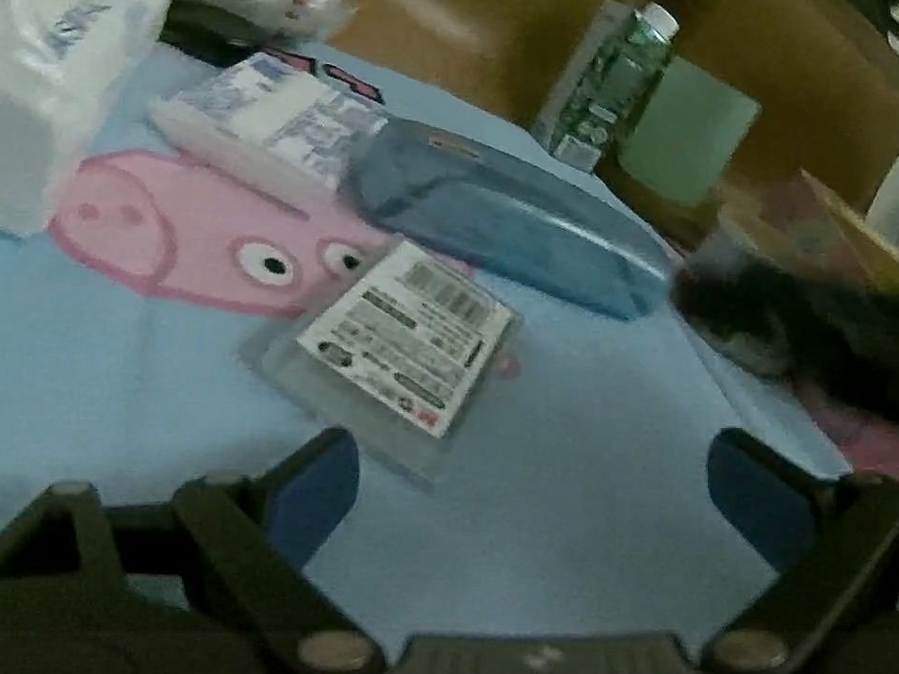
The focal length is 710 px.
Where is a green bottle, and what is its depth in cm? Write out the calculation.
Position in the image: (605, 81)
Opposite edges: (586, 68), (642, 103)
Span in pixels = √((642 - 586)² + (103 - 68)²) = 66 px
Physical span ≈ 4.8 cm
Distance = focal length · physical span / span in pixels = 710 · 4.8 / 66 = 51.6 cm
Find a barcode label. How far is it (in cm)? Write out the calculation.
Position in the image: (404, 350)
Opposite edges: (348, 291), (479, 377)
Span in pixels = √((479 - 348)² + (377 - 291)²) = 157 px
Physical span ≈ 4.6 cm
Distance = focal length · physical span / span in pixels = 710 · 4.6 / 157 = 20.8 cm
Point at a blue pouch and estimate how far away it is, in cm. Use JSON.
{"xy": [506, 222], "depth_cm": 28.0}
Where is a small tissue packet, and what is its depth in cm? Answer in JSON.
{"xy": [270, 119], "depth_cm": 24.2}
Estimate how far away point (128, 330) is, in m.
0.149
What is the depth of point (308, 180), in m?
0.230
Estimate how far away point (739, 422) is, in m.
0.296
